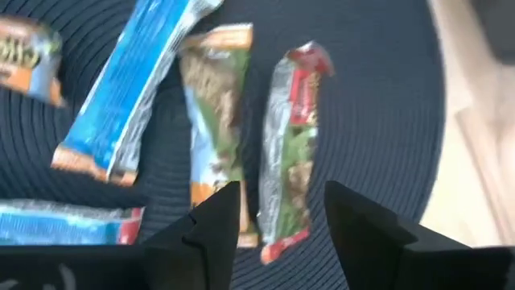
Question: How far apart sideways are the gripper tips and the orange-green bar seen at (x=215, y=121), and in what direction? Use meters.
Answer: Left by 0.034 meters.

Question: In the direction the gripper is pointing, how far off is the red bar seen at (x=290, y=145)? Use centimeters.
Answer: 4.5 centimeters.

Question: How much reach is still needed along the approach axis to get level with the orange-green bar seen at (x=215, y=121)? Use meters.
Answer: 0.043 meters.

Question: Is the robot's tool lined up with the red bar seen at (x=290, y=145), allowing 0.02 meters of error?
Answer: Yes.

